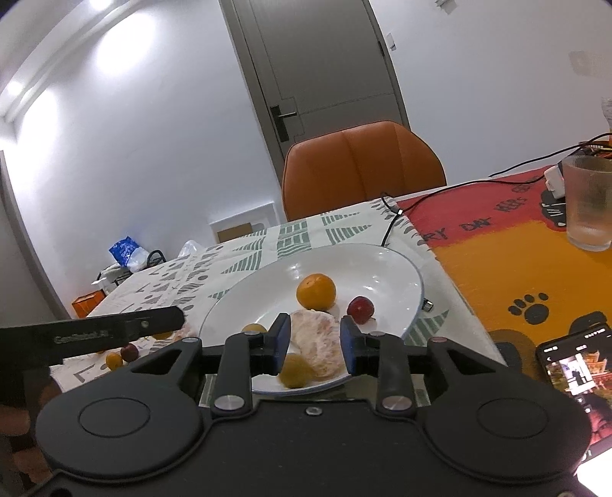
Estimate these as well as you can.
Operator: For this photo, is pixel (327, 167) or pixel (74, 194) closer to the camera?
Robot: pixel (327, 167)
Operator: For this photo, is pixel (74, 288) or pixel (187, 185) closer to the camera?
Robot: pixel (187, 185)
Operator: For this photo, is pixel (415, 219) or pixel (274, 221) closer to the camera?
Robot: pixel (415, 219)
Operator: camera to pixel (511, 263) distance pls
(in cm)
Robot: approximately 26 centimeters
